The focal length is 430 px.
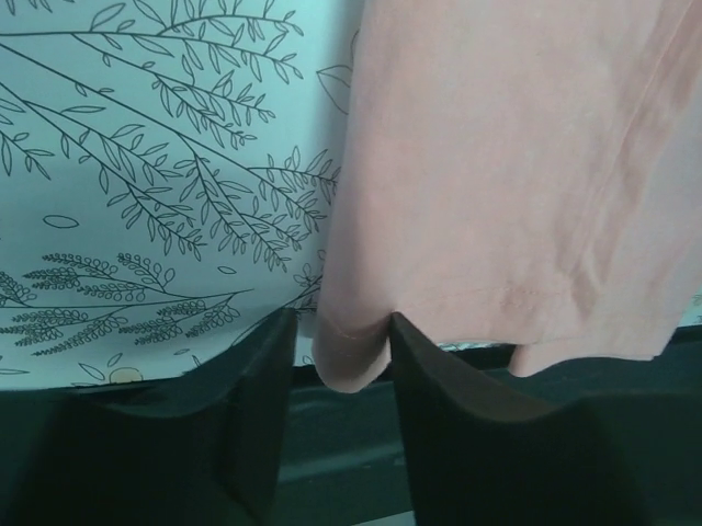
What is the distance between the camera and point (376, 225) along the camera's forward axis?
0.135 m

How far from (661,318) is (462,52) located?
0.623ft

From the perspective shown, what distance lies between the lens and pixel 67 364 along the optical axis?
13.9 cm

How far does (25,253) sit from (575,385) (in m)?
0.274

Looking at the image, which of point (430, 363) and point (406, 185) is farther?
point (406, 185)

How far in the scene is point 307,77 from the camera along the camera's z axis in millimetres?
115

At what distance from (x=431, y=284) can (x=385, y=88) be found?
0.239 ft

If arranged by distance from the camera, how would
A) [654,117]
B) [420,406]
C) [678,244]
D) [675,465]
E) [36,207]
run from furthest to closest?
[678,244] > [654,117] > [36,207] > [420,406] > [675,465]

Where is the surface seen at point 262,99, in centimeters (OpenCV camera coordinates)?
(-2.1, -4.5, 11.4)

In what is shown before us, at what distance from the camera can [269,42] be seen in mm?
107

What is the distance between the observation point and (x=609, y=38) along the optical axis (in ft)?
0.447

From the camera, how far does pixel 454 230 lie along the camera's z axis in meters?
0.153

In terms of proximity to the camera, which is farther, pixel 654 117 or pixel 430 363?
pixel 654 117

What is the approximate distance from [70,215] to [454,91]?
0.114 meters

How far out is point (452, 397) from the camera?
74mm

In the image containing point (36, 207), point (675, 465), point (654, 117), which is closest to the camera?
point (675, 465)

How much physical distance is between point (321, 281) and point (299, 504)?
5.86 inches

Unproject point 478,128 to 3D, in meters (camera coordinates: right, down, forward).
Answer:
(0.044, -0.044, 0.137)

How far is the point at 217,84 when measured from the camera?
10.9 centimetres

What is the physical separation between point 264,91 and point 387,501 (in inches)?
9.50

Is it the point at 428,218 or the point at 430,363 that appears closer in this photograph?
the point at 430,363

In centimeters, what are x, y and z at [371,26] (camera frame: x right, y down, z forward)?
(0.8, -6.3, 11.2)

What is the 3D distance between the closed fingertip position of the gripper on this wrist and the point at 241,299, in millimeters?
34

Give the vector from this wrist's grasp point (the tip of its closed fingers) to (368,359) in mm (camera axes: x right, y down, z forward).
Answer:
(11, 17, 12)

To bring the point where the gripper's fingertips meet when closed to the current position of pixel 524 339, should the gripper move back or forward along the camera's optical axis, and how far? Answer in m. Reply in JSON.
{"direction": "forward", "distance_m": 0.042}

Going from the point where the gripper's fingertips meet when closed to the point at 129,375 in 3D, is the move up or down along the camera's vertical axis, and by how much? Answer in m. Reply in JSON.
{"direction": "down", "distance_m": 0.020}

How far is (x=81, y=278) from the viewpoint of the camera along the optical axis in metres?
0.125
